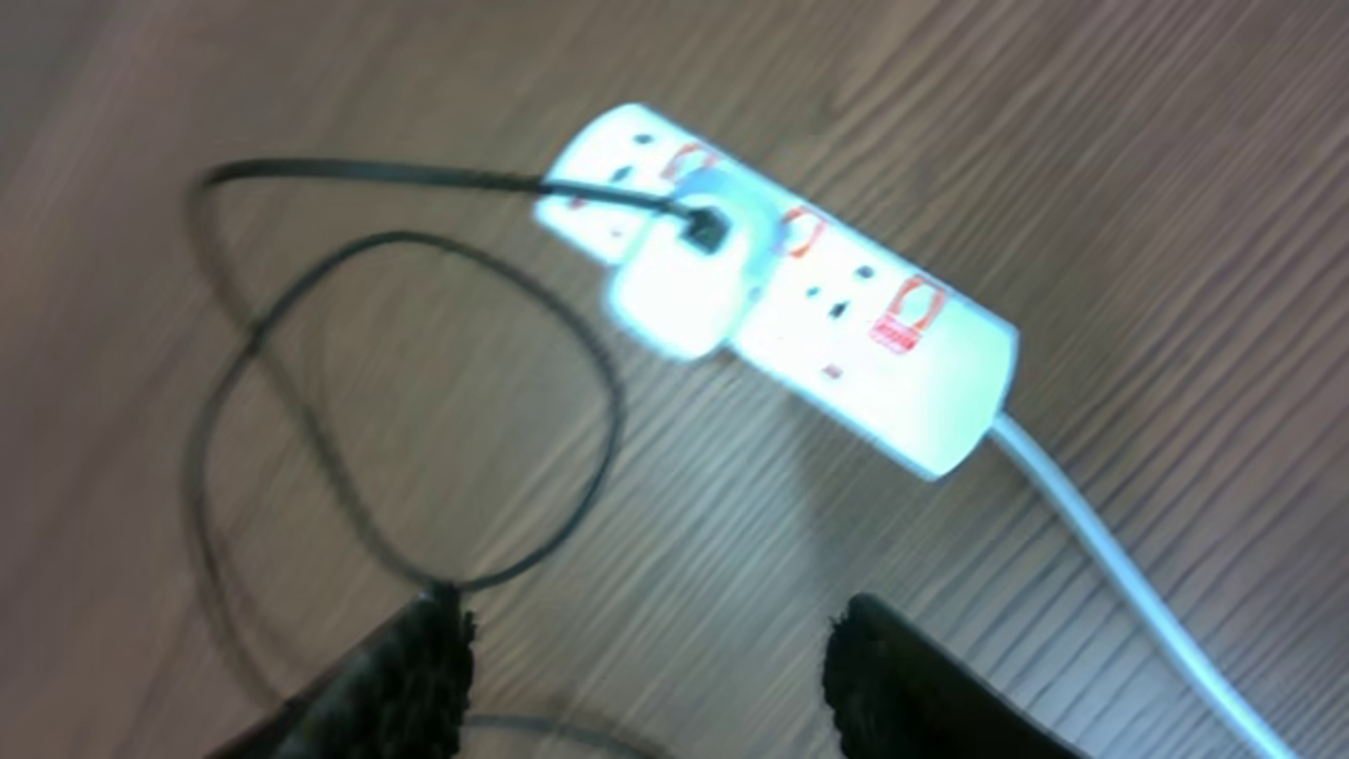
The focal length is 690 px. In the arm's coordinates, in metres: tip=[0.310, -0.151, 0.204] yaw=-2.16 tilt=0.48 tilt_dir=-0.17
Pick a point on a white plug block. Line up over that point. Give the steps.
White plug block: at (854, 327)
Where the gripper would land: (771, 461)
Offset right in the image ≈ 0.034 m
Offset up in the image ≈ 0.057 m
Image right, in the arm's axes = (cos(yaw), sin(yaw)) = (cos(-2.16), sin(-2.16)) = (-0.556, -0.831)
Image up, in the arm's axes = (-sin(yaw), cos(yaw)) = (0.831, -0.556)
Move = offset right * image right + offset up * image up = 0.034 * (-0.556, -0.831) + 0.057 * (0.831, -0.556) = (0.028, -0.060) m
Goal = tip + move = (0.310, -0.151) + (0.028, -0.060) = (0.338, -0.211) m
Length of the move = sqrt(0.028^2 + (-0.060)^2) = 0.066 m
Lined up before the move (within 0.02 m)? 0.066 >= 0.02, so no
